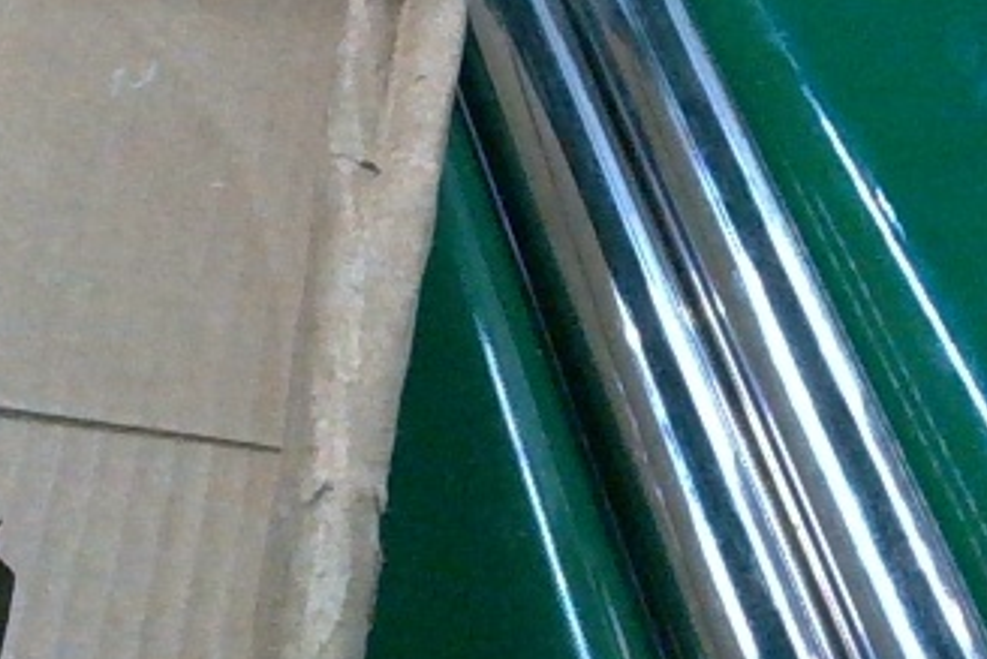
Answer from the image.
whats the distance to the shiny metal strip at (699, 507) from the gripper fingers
0.193 m.
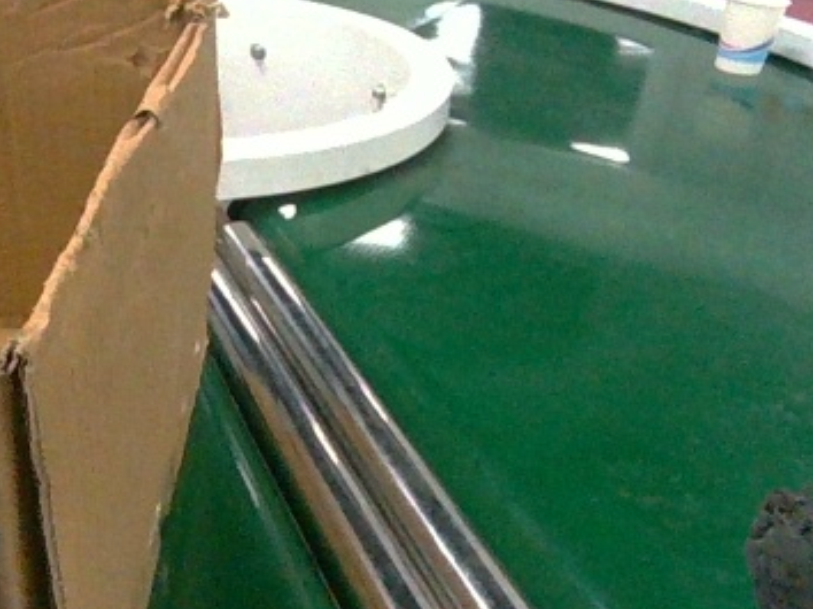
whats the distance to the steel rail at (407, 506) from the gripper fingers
0.340 m.
